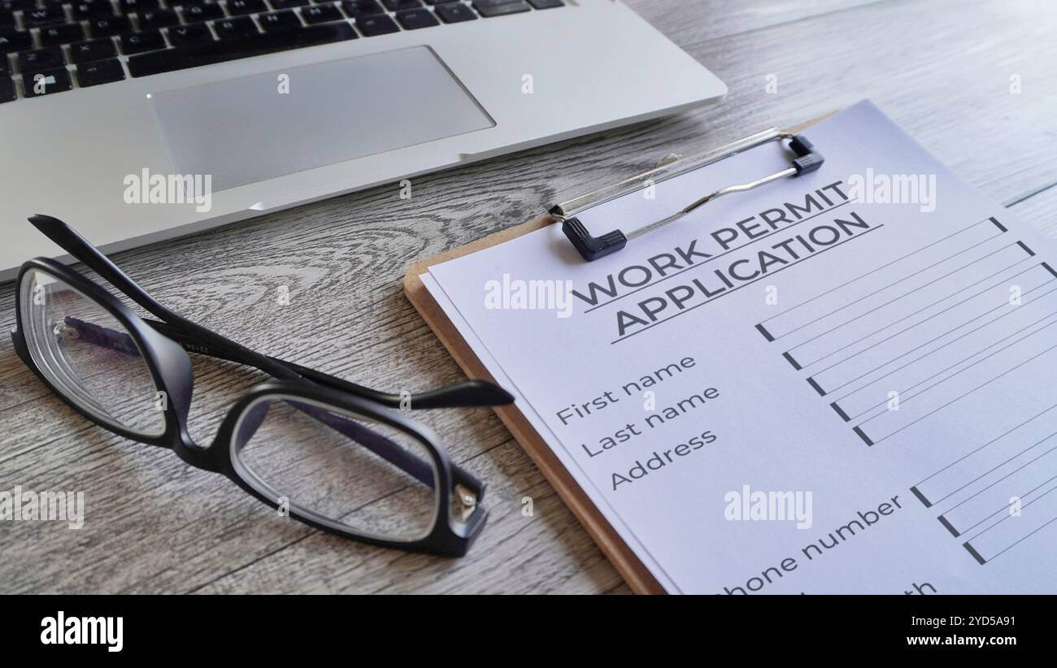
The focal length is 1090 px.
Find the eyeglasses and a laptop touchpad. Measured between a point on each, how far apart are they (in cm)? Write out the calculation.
Eyeglasses: at (265, 426), depth ≈ 30.4 cm
Laptop touchpad: at (312, 116), depth ≈ 37.8 cm
Gap across the image ≈ 10.1 cm
Depth gap = 37.8 - 30.4 = 7.4 cm
Straight-line distance = √(gap across the image² + depth gap²) = √(10.1² + 7.4²) = 12.5 cm
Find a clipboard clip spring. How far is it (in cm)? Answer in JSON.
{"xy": [672, 171], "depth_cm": 38.2}
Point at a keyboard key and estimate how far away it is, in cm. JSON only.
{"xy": [236, 49], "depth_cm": 39.3}
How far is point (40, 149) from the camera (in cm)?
35.3
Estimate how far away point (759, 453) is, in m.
0.309
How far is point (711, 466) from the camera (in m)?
0.306
